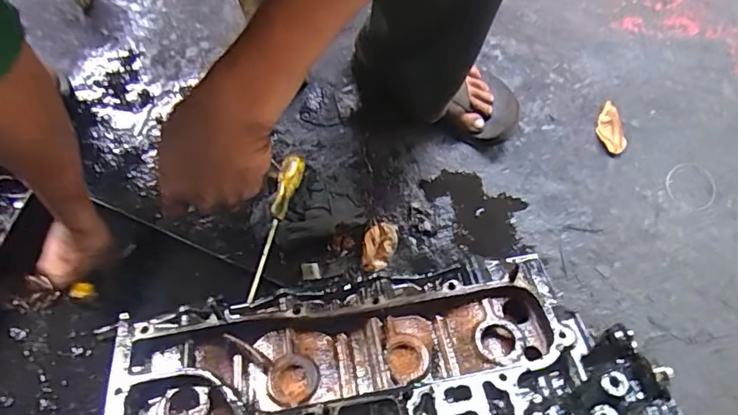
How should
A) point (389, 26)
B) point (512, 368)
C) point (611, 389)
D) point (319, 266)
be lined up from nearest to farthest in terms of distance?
point (611, 389), point (512, 368), point (389, 26), point (319, 266)

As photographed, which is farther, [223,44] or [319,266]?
[223,44]

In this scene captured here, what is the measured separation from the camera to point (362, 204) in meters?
0.798

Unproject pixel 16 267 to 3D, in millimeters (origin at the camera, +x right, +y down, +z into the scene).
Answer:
(-510, 86, 744)

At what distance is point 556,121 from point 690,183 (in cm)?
23.5

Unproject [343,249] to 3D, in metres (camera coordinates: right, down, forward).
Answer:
(-0.039, 0.064, 0.783)

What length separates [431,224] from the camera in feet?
2.615

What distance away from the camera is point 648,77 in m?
0.875

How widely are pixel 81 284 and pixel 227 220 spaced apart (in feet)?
0.753

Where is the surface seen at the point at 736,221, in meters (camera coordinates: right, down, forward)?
(0.585, 0.023, 0.818)

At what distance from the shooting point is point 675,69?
88.3 cm

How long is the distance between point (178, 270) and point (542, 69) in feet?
2.232

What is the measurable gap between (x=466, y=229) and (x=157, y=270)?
0.474 m

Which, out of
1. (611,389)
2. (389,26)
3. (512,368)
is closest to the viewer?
(611,389)

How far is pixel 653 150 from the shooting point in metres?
0.845

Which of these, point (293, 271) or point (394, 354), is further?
point (293, 271)

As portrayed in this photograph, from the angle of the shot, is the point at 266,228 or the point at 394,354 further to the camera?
the point at 266,228

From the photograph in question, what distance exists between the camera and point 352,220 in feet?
2.570

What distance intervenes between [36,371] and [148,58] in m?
0.505

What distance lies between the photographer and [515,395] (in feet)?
1.538

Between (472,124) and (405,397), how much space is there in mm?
478

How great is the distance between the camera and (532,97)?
858 mm

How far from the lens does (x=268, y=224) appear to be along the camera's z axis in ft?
2.573
